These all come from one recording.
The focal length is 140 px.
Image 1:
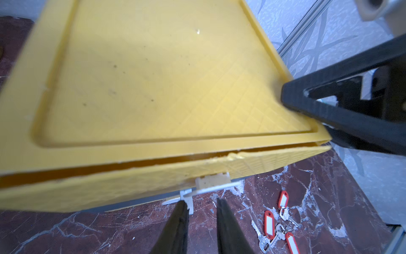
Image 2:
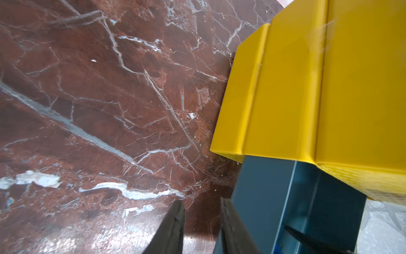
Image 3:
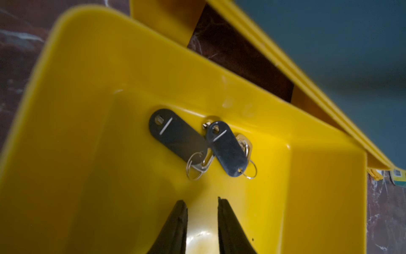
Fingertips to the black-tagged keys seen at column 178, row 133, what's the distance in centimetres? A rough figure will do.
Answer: 5
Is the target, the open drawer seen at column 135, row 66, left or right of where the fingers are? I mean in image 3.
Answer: left
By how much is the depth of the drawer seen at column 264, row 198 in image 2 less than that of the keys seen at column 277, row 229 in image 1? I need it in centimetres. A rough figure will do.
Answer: 16
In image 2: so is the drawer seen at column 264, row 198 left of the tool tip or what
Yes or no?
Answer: no
